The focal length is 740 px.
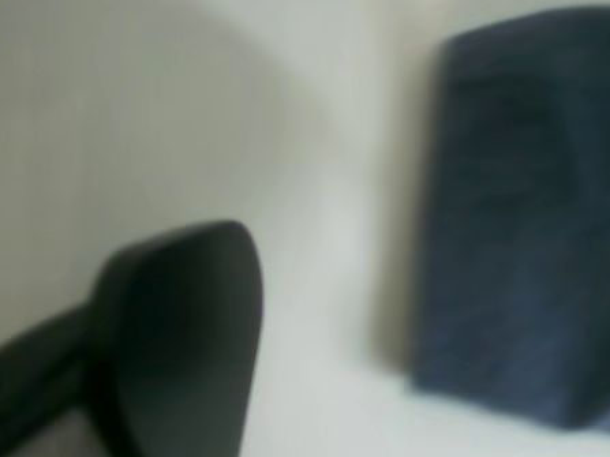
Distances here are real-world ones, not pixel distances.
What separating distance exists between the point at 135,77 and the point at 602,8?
0.101 meters

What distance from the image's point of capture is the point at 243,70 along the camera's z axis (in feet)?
0.473

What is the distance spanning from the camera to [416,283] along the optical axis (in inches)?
5.75

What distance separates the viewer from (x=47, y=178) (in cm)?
13.3

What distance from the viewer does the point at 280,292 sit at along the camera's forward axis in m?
0.140

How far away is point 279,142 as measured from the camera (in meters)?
0.144

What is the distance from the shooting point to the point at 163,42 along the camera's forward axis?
0.141m

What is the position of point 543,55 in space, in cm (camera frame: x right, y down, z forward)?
(5.2, -3.8, 15.9)

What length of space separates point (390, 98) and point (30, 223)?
0.218 ft

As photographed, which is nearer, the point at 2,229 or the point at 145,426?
the point at 145,426

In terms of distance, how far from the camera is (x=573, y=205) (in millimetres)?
155

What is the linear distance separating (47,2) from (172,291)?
67mm

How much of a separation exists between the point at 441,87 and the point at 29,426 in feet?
0.349

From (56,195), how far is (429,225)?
6.4 cm

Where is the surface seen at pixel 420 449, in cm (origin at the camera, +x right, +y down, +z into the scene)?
(2.2, 4.3, 14.2)

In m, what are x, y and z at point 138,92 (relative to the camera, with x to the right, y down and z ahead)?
(-0.026, -0.022, 0.139)

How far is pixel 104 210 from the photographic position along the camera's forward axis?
13.5 cm

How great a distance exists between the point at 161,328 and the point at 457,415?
0.252ft

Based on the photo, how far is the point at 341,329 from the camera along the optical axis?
141 millimetres

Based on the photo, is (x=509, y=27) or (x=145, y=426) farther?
(x=509, y=27)
